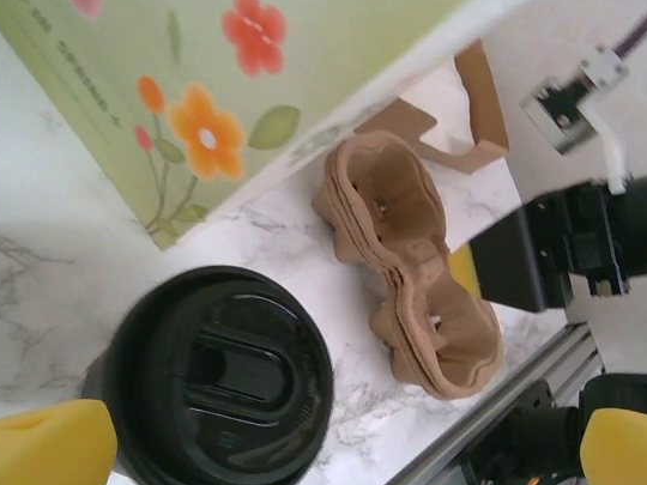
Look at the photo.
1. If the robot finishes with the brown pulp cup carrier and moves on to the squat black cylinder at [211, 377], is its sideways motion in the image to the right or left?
left
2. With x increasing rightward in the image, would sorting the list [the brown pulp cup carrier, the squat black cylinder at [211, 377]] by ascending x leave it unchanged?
no
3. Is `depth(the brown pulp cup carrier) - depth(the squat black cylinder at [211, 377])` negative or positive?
positive
